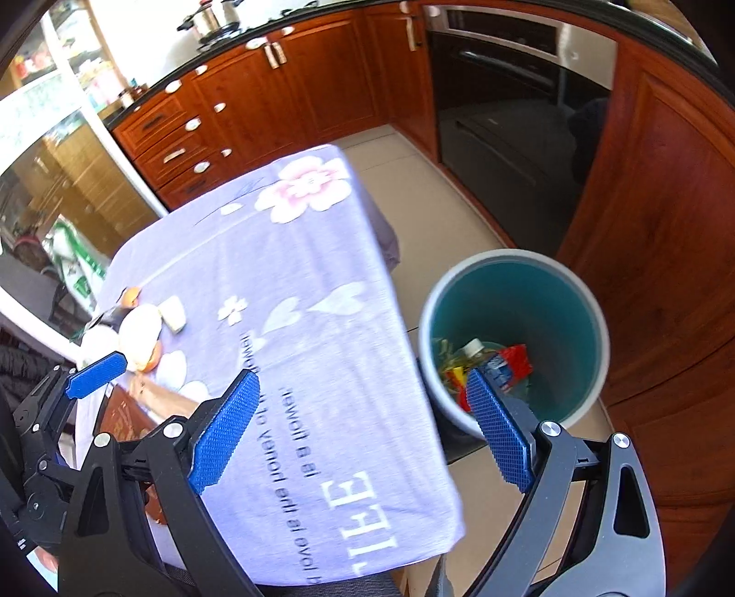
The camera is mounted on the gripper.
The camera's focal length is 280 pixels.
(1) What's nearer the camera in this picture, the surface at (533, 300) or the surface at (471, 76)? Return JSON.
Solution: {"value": "surface at (533, 300)"}
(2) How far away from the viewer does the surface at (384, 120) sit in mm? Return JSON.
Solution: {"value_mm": 1219}
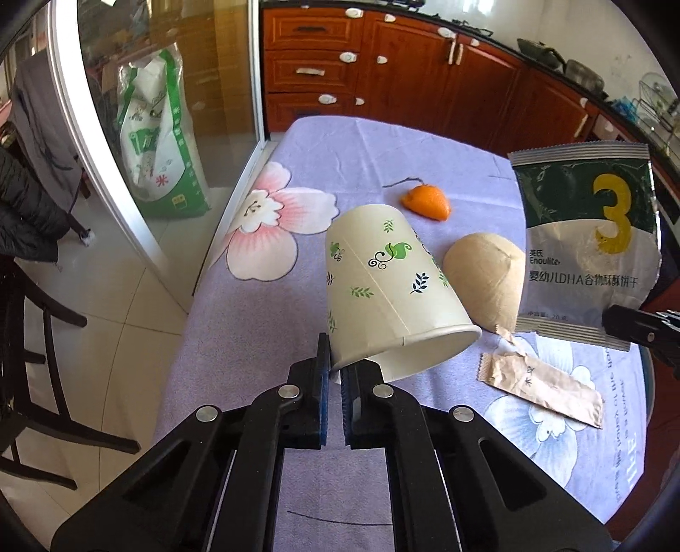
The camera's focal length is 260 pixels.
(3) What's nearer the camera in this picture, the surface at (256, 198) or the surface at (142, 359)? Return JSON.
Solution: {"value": "surface at (256, 198)"}
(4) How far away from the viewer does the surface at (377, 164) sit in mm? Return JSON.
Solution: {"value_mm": 298}
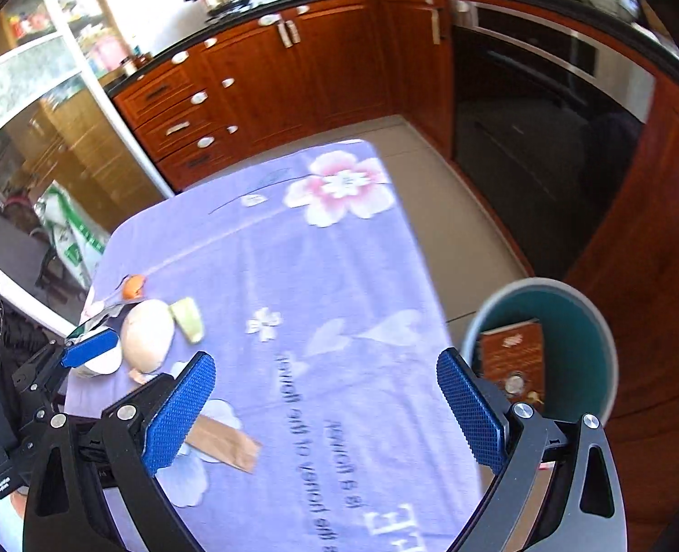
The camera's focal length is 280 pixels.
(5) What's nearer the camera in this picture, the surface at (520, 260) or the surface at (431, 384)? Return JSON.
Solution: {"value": "surface at (431, 384)"}
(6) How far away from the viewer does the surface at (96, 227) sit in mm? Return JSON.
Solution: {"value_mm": 791}
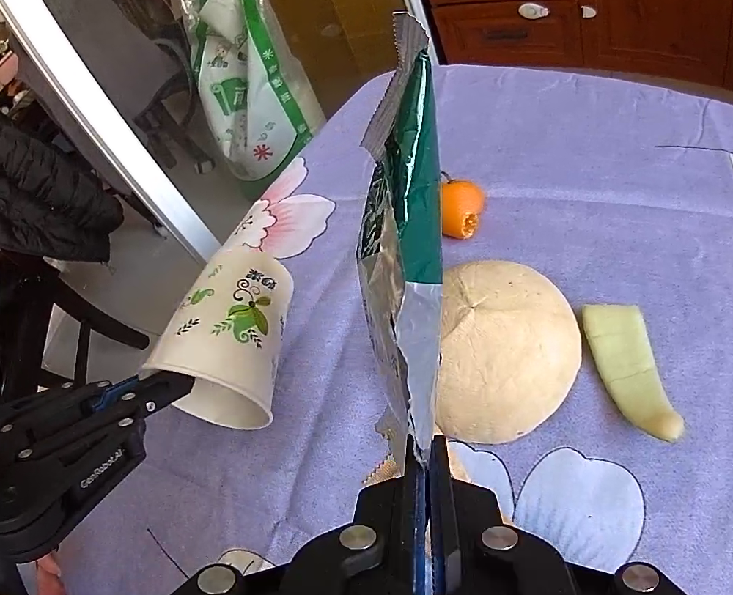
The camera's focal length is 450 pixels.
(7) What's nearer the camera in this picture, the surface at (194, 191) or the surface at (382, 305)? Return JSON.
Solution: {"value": "surface at (382, 305)"}
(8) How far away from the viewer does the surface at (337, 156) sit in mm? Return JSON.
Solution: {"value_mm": 385}
